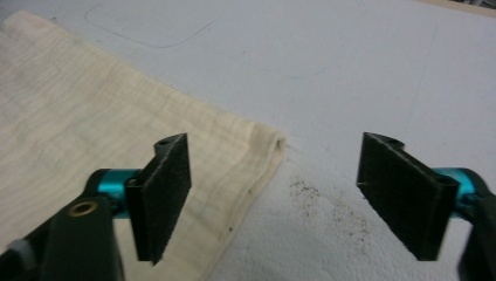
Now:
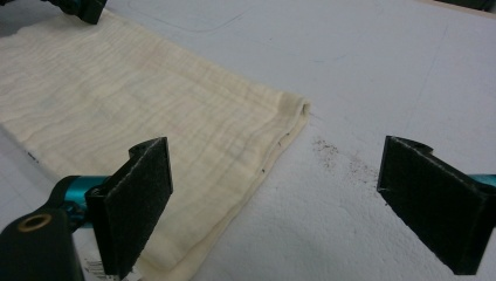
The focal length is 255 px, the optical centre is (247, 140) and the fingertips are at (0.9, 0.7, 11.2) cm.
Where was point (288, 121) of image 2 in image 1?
[259, 164]
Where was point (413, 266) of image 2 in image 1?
out of view
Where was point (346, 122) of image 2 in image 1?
[328, 154]
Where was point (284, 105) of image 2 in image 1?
[256, 141]
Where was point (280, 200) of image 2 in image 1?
[251, 266]
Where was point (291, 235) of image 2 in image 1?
out of view
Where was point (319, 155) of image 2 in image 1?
[298, 200]
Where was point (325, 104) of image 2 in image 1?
[304, 132]
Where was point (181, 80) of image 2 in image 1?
[138, 113]
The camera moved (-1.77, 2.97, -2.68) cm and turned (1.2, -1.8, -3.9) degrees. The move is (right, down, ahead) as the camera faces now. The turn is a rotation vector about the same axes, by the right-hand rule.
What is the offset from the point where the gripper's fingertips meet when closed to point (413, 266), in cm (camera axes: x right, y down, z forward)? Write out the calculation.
Match in image 1: out of view, so can't triangulate
Estimated depth ≈ 12.6 cm
Right of the camera = (x - centre x) * depth / focal length = (413 - 247) * 12.6 / 255 = 8.2 cm
Down from the camera = (y - centre y) * depth / focal length = (266 - 140) * 12.6 / 255 = 6.2 cm
Offset = (right, down, depth) - fingertips = (8.2, 6.2, 12.6) - (0.9, 0.7, 11.2) = (7.3, 5.5, 1.4) cm
Is that point where the fingertips would close? no
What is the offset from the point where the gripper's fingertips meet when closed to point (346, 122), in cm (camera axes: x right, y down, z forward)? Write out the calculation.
Match in image 1: (328, 154)
Lens distortion: small
Without the rotation = (328, 154) rotated by (-1.2, 1.8, 3.9) degrees = (336, 165)
Shift in y = 165 - 122 = 43 px
Pixels from centre = 165 - 140 = 25 px
Depth = (focal length * move down - pixels from centre * move ahead) / shift = (255 * 2.97 - 25 * (-2.68)) / 43 = (757.35 - (-67)) / 43 = 824.35 / 43 = 19.2 cm
Right of the camera = (x - centre x) * depth / focal length = (346 - 247) * 19.2 / 255 = 7.5 cm
Down from the camera = (y - centre y) * depth / focal length = (122 - 140) * 19.2 / 255 = -1.4 cm
Offset = (right, down, depth) - fingertips = (7.5, -1.4, 19.2) - (0.9, 0.7, 11.2) = (6.6, -2.1, 8.0) cm
Is that point where the fingertips would close? no
